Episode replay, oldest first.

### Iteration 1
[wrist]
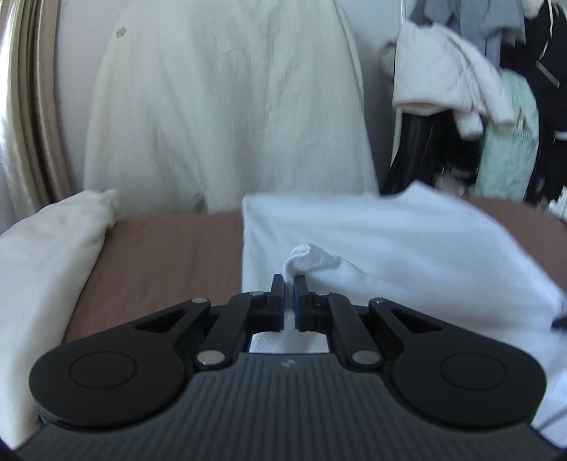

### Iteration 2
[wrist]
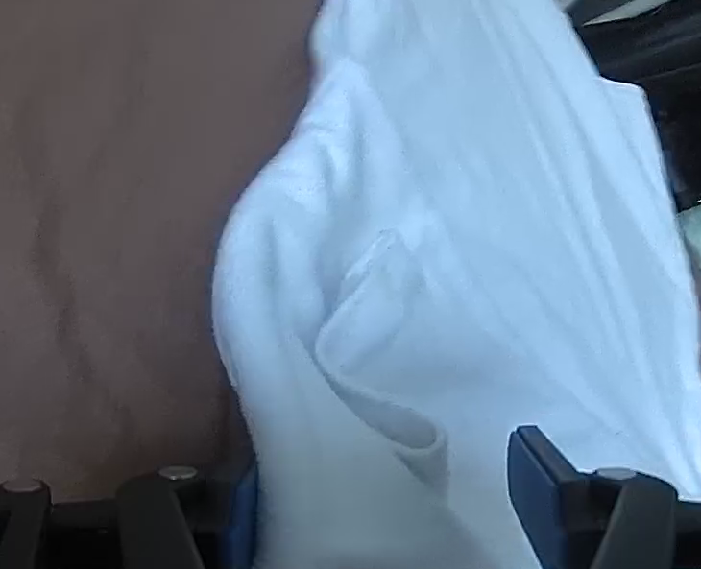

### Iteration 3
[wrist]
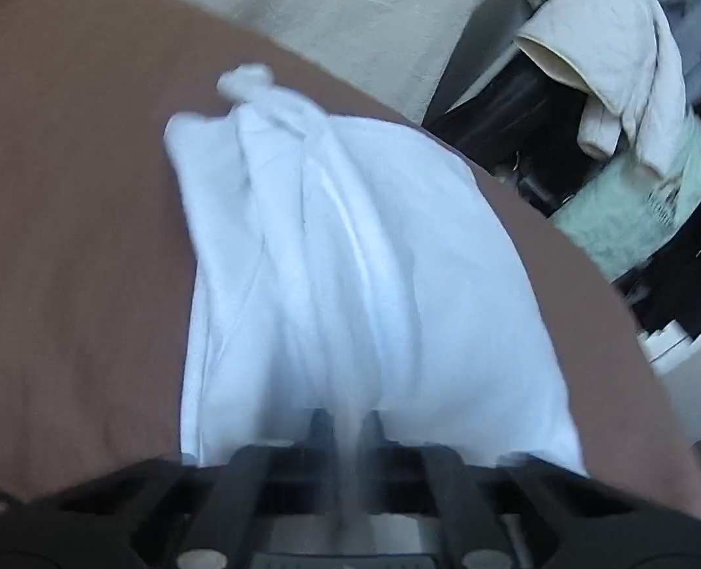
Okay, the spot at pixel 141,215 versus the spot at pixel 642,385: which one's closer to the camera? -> The spot at pixel 141,215
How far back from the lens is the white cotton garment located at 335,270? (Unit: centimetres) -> 18.2 cm
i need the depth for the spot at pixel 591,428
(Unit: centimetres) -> 39.4 cm
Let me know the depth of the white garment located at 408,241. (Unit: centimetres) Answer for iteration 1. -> 38.4 cm
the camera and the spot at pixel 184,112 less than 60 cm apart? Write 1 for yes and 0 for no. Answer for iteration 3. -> 1
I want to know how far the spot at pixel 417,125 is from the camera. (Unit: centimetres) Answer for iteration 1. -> 75.6 cm
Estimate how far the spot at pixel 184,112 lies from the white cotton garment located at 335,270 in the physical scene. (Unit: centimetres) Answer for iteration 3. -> 18.7 cm
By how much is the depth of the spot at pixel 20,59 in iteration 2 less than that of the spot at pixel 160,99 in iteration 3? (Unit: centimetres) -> 12.0 cm
